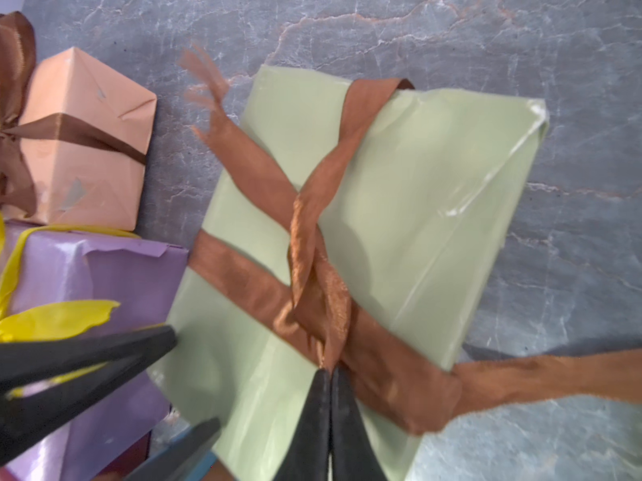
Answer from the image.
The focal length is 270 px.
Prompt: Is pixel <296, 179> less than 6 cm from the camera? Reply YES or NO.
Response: NO

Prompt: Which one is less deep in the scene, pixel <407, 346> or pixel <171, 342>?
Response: Pixel <407, 346> and pixel <171, 342> differ in depth, and the closer of them is pixel <407, 346>.

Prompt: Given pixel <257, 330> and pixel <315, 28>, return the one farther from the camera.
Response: Of pixel <257, 330> and pixel <315, 28>, the camera is farther from pixel <315, 28>.

